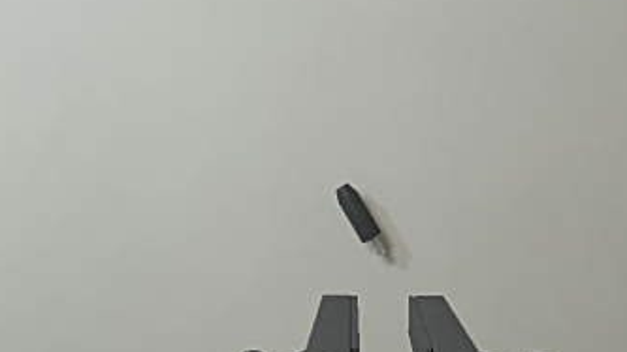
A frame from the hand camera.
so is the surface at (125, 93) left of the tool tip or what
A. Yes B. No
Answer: A.
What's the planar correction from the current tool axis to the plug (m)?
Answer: 0.004 m to the left and 0.000 m up
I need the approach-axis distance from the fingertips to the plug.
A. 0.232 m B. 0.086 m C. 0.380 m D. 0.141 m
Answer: D.
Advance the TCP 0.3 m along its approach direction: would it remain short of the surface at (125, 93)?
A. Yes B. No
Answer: B.
